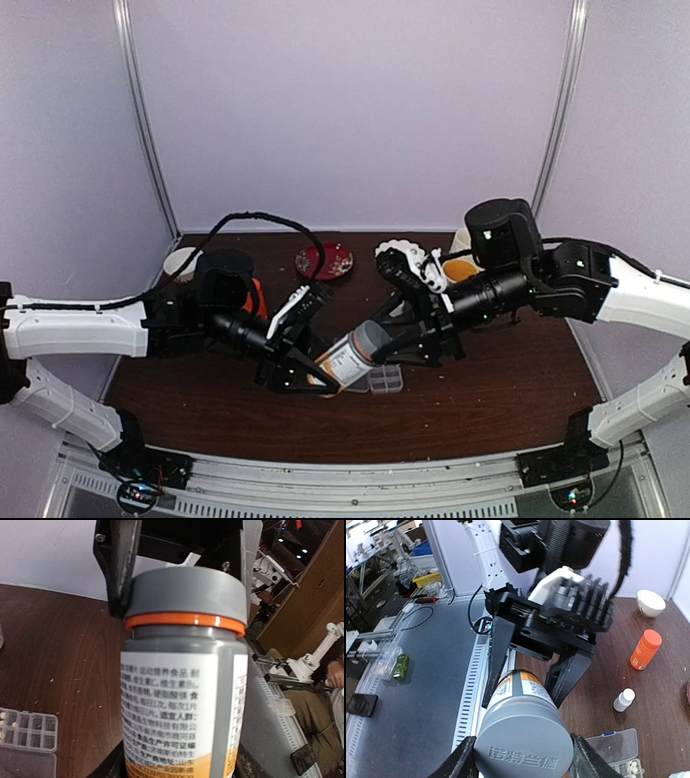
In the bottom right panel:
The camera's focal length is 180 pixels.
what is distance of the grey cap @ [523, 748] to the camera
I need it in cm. Around 7.7 cm
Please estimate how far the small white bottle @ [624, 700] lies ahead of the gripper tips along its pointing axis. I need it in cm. Around 19.7 cm
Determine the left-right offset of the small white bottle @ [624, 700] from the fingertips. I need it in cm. 21.6 cm to the right
